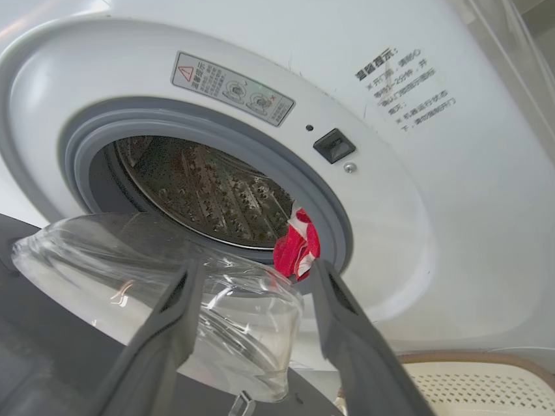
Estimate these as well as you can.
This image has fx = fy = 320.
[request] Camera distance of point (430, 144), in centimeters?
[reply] The camera is 20.0 centimeters from point (430, 144).
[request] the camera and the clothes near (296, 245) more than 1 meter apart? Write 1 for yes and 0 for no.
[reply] 0
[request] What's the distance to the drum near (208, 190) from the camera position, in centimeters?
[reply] The drum near (208, 190) sits about 74.2 centimeters away.
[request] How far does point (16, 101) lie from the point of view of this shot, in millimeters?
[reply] Close to 271 millimeters.
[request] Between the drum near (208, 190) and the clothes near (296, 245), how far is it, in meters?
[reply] ~0.360 meters
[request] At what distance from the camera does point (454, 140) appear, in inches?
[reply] It's roughly 7.7 inches from the lens.
